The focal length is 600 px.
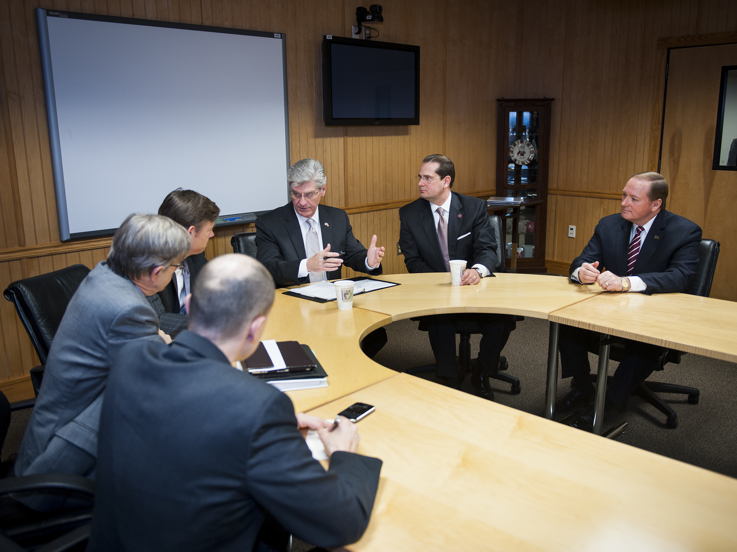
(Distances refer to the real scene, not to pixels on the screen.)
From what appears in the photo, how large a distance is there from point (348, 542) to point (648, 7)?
235 inches

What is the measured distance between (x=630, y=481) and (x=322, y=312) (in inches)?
61.4

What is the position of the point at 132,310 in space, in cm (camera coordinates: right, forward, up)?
(-65, 166, -9)

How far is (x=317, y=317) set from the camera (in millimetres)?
2630

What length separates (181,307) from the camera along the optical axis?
2.86 m

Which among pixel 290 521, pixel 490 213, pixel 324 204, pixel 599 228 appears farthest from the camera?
pixel 490 213

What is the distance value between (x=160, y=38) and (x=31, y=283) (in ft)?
7.08

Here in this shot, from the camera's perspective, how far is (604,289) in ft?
9.58

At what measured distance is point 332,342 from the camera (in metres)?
2.32

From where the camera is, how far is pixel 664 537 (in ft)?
4.01

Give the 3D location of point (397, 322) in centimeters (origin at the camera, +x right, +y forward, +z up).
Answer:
(25, 515, -40)

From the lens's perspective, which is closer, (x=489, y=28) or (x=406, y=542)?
(x=406, y=542)

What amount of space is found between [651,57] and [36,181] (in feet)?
17.4

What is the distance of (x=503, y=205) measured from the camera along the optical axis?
5.79 m

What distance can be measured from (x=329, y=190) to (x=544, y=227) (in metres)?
2.75

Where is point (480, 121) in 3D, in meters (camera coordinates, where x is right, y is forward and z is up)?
(1.18, 6.28, 1.63)

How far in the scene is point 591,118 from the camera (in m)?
6.15

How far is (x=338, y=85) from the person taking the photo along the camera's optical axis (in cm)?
477

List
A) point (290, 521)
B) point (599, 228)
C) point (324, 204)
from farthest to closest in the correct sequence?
point (324, 204)
point (599, 228)
point (290, 521)

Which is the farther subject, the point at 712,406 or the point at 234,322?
the point at 712,406

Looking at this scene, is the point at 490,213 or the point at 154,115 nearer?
the point at 154,115

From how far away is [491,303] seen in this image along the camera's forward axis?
278 centimetres

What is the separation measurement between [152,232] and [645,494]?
146cm
